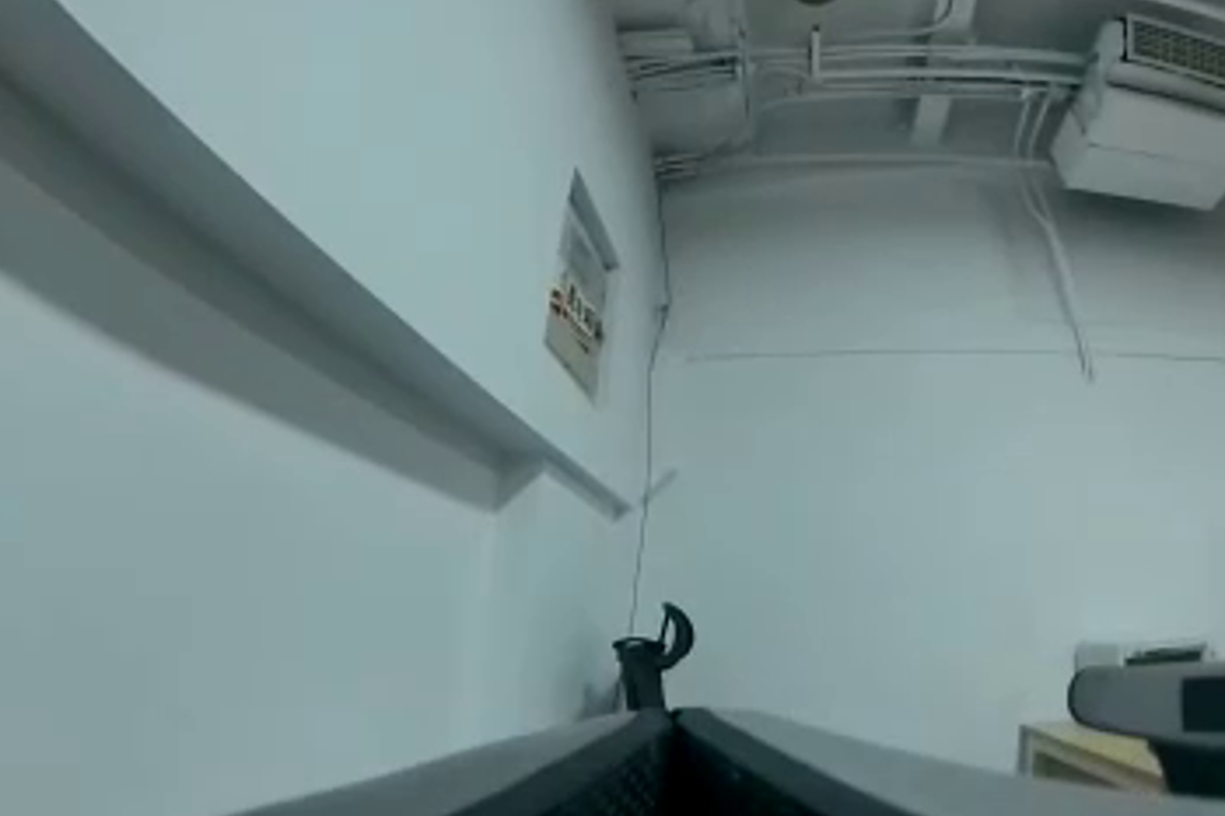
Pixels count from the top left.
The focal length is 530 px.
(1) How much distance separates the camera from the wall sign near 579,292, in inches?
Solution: 57.9 inches.
